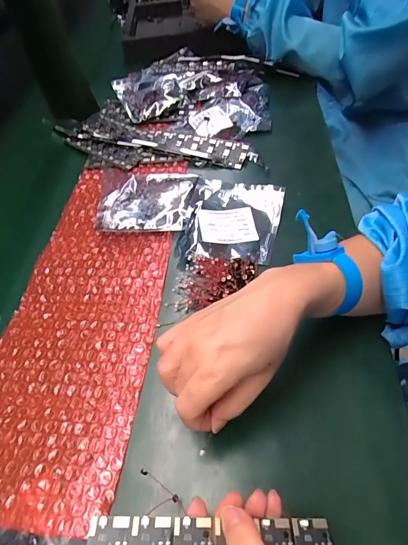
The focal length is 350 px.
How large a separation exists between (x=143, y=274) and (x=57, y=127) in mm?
310

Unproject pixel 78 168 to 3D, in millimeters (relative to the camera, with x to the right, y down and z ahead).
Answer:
(-166, -135, 486)

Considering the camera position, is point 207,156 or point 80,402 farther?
point 207,156

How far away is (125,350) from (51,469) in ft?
0.336

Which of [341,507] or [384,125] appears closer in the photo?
[341,507]

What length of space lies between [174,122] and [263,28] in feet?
0.676

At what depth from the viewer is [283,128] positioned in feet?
1.663

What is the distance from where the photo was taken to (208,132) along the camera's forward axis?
487 mm

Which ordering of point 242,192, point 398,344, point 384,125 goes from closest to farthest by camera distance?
1. point 398,344
2. point 242,192
3. point 384,125

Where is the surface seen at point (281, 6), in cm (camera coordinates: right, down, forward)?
(11.5, -38.9, 55.6)

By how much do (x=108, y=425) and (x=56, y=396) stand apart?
53mm

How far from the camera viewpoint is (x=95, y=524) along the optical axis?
180mm

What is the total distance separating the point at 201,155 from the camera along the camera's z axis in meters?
0.466

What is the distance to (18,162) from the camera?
1.756 feet

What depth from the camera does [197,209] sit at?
0.394 m

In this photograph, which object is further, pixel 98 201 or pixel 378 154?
pixel 378 154

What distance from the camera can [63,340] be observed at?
1.022 feet

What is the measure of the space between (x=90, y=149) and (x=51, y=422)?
0.375m

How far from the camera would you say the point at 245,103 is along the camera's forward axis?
1.743 ft

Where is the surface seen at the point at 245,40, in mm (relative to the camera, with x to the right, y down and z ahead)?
(69, -374, 609)

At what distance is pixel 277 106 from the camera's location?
54.2 centimetres

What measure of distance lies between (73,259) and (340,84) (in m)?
0.491

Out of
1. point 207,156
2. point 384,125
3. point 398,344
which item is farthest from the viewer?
point 384,125
